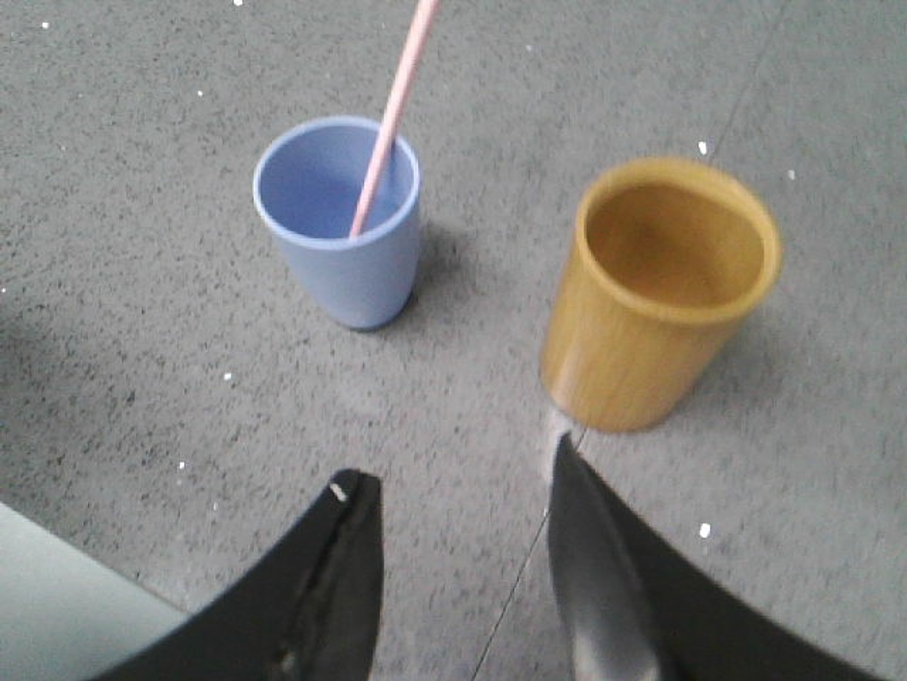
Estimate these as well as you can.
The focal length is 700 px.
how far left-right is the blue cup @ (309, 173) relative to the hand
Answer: Maybe 0.077 metres left.
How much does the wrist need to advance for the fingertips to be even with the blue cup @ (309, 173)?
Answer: It's 0.266 metres.
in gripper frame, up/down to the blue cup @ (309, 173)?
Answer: About 0.017 metres up.
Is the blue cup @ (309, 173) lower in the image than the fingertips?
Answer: No.
